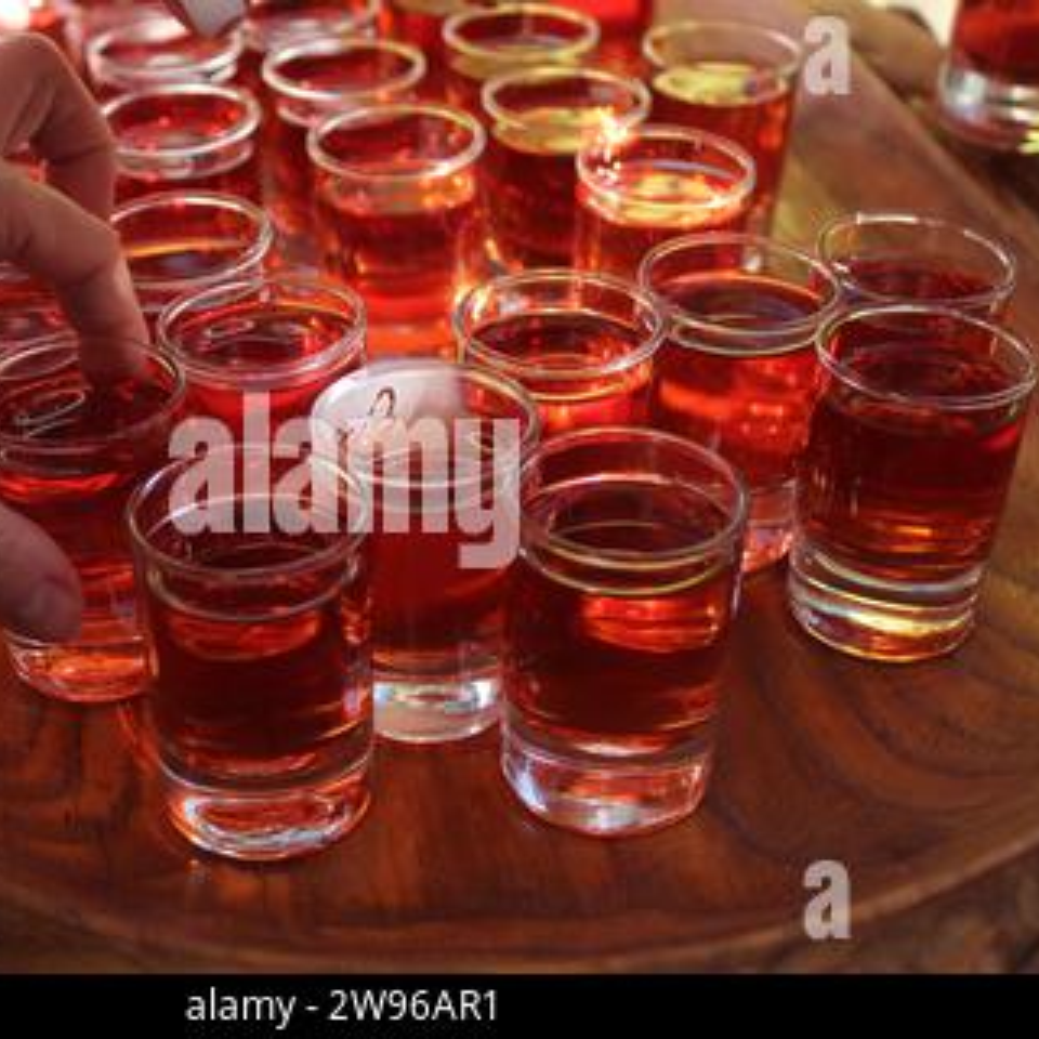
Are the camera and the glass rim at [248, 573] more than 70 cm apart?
no
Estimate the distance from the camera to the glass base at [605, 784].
about 56.4 cm
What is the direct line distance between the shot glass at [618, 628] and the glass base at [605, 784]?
about 3.5 cm
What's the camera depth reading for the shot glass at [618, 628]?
about 54.7 cm
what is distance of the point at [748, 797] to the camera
about 57.5 cm
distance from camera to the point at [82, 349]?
about 61.0 cm
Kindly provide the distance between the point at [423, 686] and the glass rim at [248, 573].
about 7.1 cm
